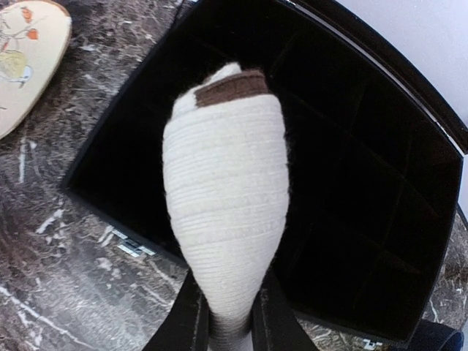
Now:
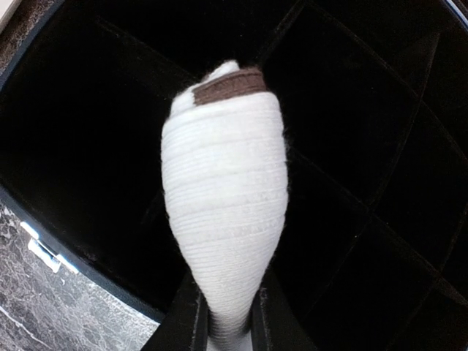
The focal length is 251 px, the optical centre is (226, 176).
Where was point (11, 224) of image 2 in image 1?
[61, 245]
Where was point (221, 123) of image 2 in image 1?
moved
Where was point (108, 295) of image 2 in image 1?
[146, 292]
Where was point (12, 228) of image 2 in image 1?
[62, 249]
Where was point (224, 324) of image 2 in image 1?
moved
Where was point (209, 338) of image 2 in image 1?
moved
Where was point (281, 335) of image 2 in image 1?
on the gripper
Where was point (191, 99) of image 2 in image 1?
on the gripper
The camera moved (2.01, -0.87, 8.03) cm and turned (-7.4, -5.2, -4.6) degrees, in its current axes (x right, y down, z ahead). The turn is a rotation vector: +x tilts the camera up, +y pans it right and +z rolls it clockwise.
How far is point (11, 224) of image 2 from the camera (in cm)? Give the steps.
Match in image 1: (61, 245)
Lens distortion: too large to triangulate
Depth by eye ≈ 14.1 cm
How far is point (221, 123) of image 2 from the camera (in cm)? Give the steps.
Match in image 1: it moved, so can't triangulate
Depth by eye ≈ 5.6 cm
